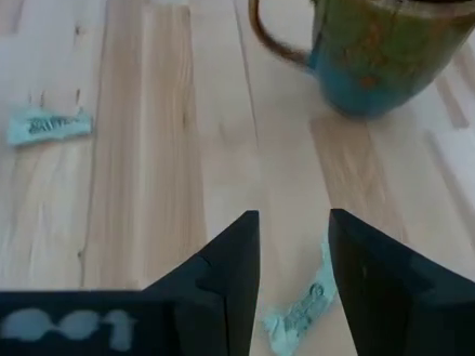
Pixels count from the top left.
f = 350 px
Up-down offset from the TCP line to the cup at (397, 13), per the wrist camera? Use millimetres. Number only. Use signs: + is up.

68

The cup at (397, 13) — depth? Use millimetres. Number only.

181

Quick one: lateral offset from the jaws to the cup at (397, 13)? Use millimetres. Number only. Use signs: + is right.

57

